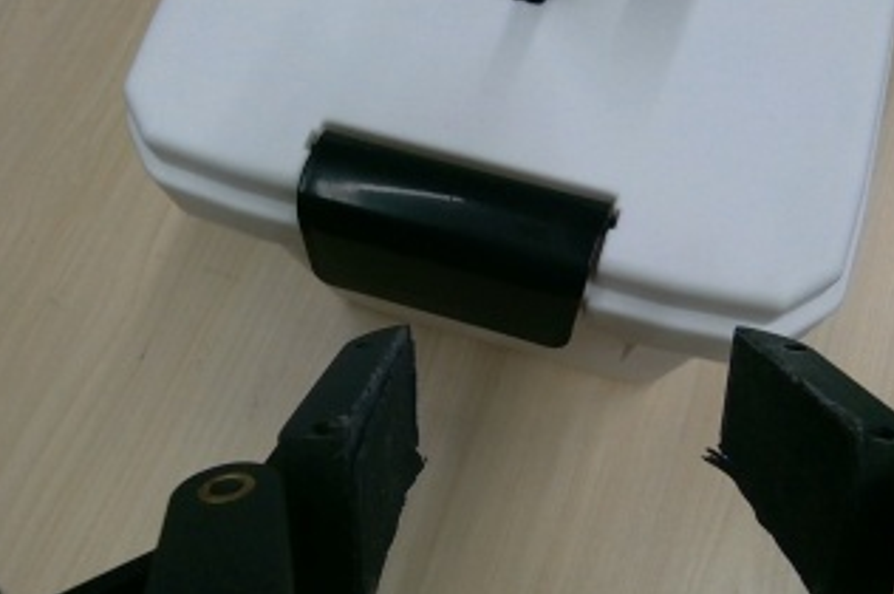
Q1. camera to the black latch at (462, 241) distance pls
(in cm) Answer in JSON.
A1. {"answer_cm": 13.3}

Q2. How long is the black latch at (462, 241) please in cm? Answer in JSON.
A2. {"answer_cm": 6.6}

